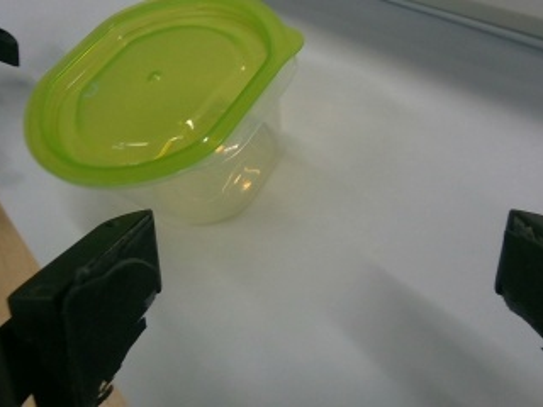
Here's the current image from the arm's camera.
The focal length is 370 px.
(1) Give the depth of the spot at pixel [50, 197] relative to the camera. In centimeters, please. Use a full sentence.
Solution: In camera coordinates, the spot at pixel [50, 197] has a depth of 22.1 cm.
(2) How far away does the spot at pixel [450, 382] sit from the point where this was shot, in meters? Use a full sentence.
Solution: The spot at pixel [450, 382] has a depth from the camera of 0.122 m.
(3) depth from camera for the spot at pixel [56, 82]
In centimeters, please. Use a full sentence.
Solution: Seen from the camera, the spot at pixel [56, 82] lies at a depth of 16.0 cm.
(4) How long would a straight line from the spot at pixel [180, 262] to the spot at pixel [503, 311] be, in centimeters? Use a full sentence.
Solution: A straight line from the spot at pixel [180, 262] to the spot at pixel [503, 311] would be 13.5 cm long.
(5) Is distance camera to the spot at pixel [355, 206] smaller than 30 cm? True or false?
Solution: true
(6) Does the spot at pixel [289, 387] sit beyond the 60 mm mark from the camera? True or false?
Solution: true
